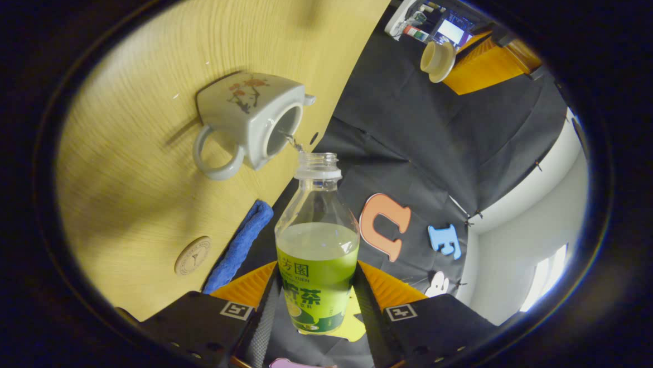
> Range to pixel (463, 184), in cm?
From where the picture was taken, pixel (463, 184) is about 97.0 cm away.
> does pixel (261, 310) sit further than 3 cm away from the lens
yep
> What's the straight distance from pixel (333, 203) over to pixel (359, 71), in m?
The actual distance between pixel (333, 203) and pixel (359, 71) is close to 1.023 m.
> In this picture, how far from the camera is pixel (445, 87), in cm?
Pixel (445, 87) appears at a camera distance of 80.4 cm.
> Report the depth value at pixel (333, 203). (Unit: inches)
Pixel (333, 203) appears at a camera distance of 4.5 in.
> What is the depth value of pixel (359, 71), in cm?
Pixel (359, 71) lies at roughly 80.3 cm from the camera.
